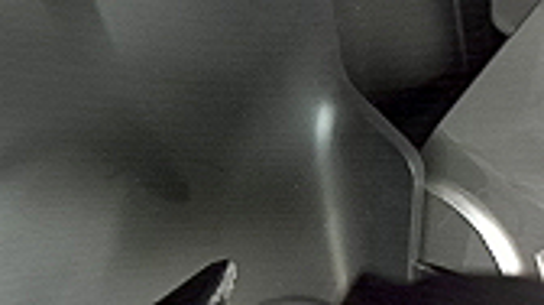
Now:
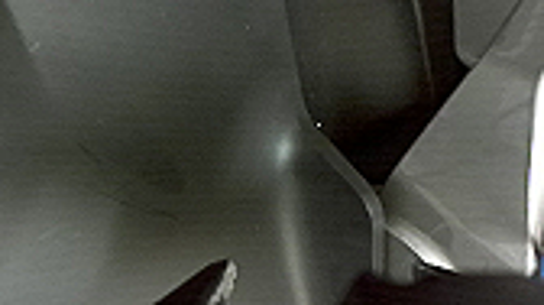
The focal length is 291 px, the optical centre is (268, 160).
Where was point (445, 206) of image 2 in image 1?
[488, 162]
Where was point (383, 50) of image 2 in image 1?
[416, 18]
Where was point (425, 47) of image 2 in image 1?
[459, 15]
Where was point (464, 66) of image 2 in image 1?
[502, 34]
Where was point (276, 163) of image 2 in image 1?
[317, 126]
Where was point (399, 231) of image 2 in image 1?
[438, 189]
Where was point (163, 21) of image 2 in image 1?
out of view
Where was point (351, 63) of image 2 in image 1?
[384, 31]
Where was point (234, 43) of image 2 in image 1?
[279, 5]
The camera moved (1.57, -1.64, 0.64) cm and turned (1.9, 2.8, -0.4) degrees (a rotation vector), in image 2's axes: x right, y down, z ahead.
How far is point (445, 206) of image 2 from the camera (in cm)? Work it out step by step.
In image 1: (488, 162)
Lens distortion: small
Corrected for the turn = (488, 162) rotated by (-1.9, -2.8, 0.4) degrees = (467, 173)
Shift in y = 173 - 206 = -33 px
Pixels from centre = 173 - 160 = 13 px
Depth = (focal length * move down - pixels from centre * move ahead) / shift = (291 * (-1.64) - 13 * 0.64) / (-33) = (-477.24 - 8.32) / (-33) = -485.56 / (-33) = 14.7 cm
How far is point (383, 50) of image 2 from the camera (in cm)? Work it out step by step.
In image 1: (416, 18)
Lens distortion: small
Corrected for the turn = (416, 18) rotated by (-1.9, -2.8, 0.4) degrees = (397, 34)
Shift in y = 34 - 50 = -16 px
Pixels from centre = 34 - 160 = -126 px
Depth = (focal length * move down - pixels from centre * move ahead) / shift = (291 * (-1.64) - (-126) * 0.64) / (-16) = (-477.24 - (-80.64)) / (-16) = -396.6 / (-16) = 24.8 cm
